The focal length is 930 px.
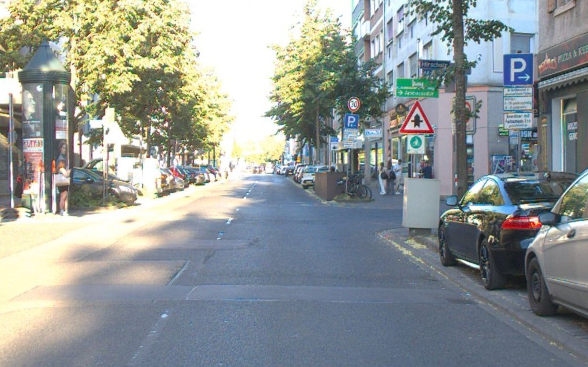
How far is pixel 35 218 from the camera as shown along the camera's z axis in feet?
88.3

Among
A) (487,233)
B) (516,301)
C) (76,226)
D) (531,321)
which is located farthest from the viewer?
(76,226)

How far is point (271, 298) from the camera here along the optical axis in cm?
1098

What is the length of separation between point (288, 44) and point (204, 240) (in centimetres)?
4888

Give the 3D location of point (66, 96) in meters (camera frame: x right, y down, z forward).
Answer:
(-7.47, -2.72, 30.47)

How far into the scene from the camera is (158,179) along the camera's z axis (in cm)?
4564

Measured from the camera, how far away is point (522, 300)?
1077cm

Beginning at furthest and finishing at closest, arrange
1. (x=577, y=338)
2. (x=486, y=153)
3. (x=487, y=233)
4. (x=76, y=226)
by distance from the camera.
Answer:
(x=486, y=153)
(x=76, y=226)
(x=487, y=233)
(x=577, y=338)

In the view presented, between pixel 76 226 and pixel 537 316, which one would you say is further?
pixel 76 226

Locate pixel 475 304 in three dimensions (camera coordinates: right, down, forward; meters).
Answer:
(2.15, 1.36, 11.05)

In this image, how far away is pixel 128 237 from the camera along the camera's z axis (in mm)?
20125

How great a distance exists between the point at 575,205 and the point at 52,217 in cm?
2023

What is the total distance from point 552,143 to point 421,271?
10.3 metres

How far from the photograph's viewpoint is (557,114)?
23.4m

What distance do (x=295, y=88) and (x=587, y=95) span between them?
46.4 metres

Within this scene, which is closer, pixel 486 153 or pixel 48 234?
pixel 48 234

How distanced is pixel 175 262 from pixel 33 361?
7.52 m

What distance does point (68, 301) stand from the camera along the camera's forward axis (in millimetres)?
10717

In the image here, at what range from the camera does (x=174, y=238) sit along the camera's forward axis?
66.6ft

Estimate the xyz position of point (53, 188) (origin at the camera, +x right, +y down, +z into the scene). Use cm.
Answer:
(-704, 13, 2720)

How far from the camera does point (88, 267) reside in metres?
14.4

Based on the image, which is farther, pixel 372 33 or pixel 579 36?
pixel 372 33

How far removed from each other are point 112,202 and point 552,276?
81.8 feet
